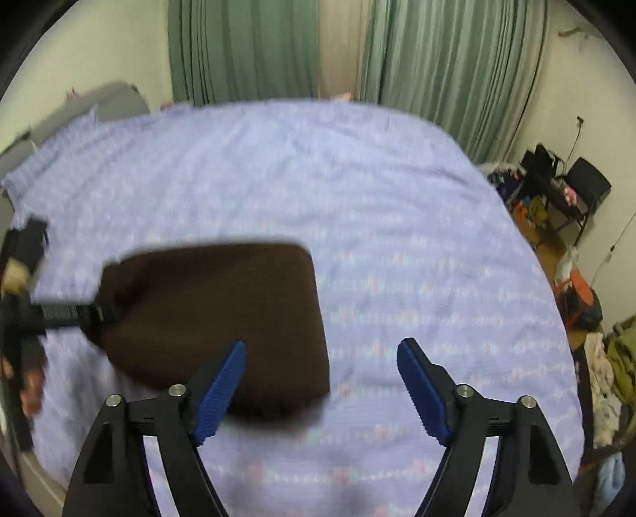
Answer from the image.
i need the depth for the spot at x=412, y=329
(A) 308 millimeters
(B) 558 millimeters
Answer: A
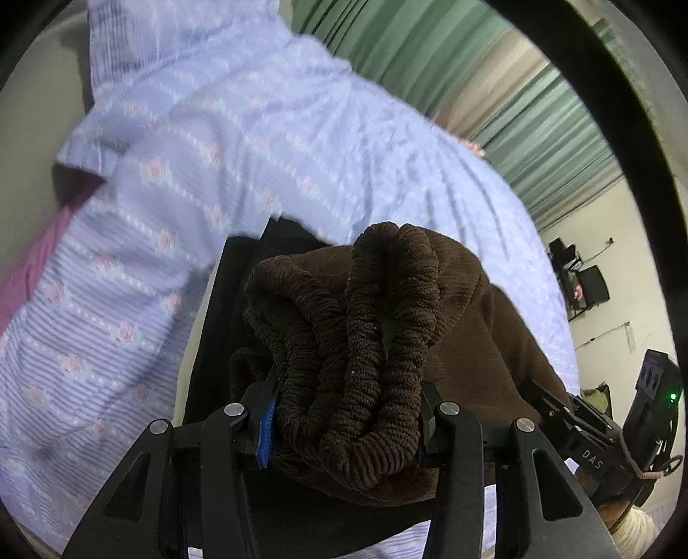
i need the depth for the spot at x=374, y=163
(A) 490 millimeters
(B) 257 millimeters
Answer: A
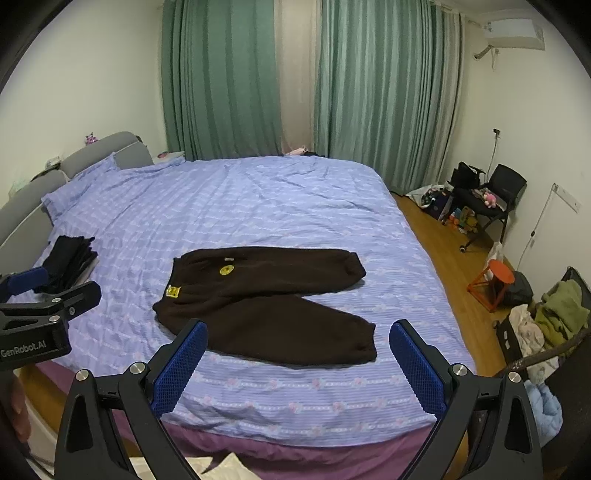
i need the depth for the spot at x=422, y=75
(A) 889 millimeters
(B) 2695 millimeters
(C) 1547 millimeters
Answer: C
